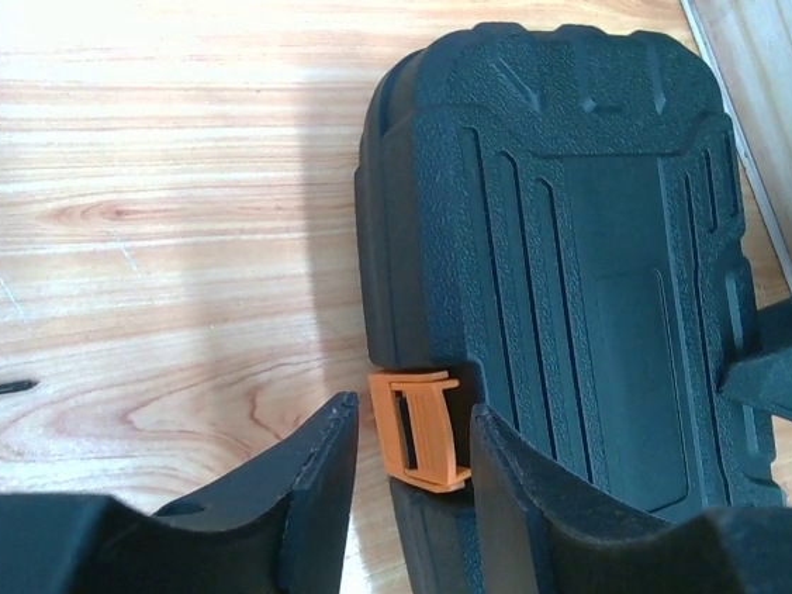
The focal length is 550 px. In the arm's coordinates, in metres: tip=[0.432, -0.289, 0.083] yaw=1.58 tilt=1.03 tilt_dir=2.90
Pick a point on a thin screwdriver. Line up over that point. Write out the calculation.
Thin screwdriver: at (20, 386)
Going straight down, the gripper lands at: (375, 408)
Offset right in the image ≈ -0.105 m
Offset up in the image ≈ 0.004 m
Image right, in the arm's axes = (cos(yaw), sin(yaw)) = (cos(1.58), sin(1.58)) = (-0.009, 1.000)
Image up, in the arm's axes = (-sin(yaw), cos(yaw)) = (-1.000, -0.009)
Move = offset right · image right + offset up · image up = -0.105 · (-0.009, 1.000) + 0.004 · (-1.000, -0.009) = (-0.003, -0.105) m
New position = tip + move = (0.432, -0.289) + (-0.003, -0.105) = (0.429, -0.394) m
Length of the move = √((-0.003)² + (-0.105)²) = 0.105 m
Lined up already (within 0.02 m)? 0.105 ≥ 0.02, so no
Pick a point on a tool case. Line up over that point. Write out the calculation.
Tool case: at (554, 270)
Going straight down, the gripper lands at: (375, 408)
Offset right in the image ≈ 0.045 m
Offset up in the image ≈ 0.044 m
Image right, in the arm's axes = (cos(yaw), sin(yaw)) = (cos(1.58), sin(1.58)) = (-0.009, 1.000)
Image up, in the arm's axes = (-sin(yaw), cos(yaw)) = (-1.000, -0.009)
Move = offset right · image right + offset up · image up = 0.045 · (-0.009, 1.000) + 0.044 · (-1.000, -0.009) = (-0.044, 0.045) m
New position = tip + move = (0.432, -0.289) + (-0.044, 0.045) = (0.388, -0.244) m
Length of the move = √((-0.044)² + 0.045²) = 0.063 m
Lined up already (within 0.02 m)? 0.063 ≥ 0.02, so no
